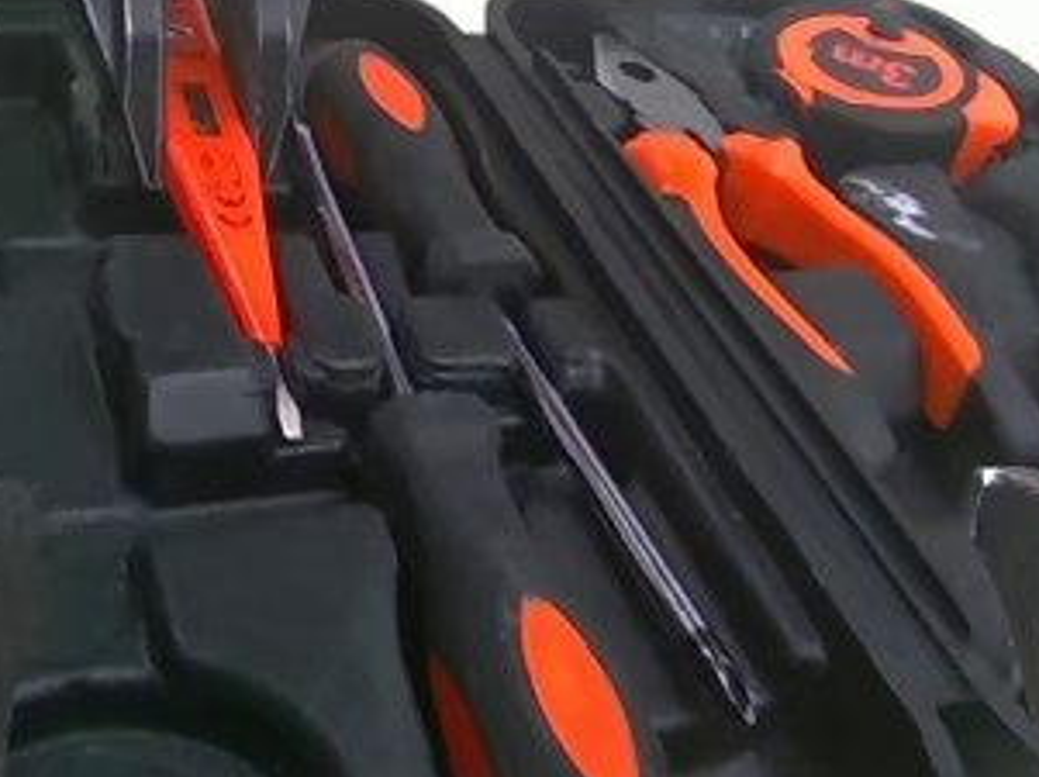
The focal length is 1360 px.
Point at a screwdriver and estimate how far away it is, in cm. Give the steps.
Pixel: (215, 177)
Edge pixels: (180, 219), (265, 205)
Apparent size = sqrt((265 - 180)**2 + (219 - 205)**2) = 86 px
Real size ~ 1.6 cm
Distance = focal length * real size / apparent size = 1360 * 1.6 / 86 = 25.3 cm
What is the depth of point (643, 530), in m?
0.21
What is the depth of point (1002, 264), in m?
0.28
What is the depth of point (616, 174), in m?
0.28
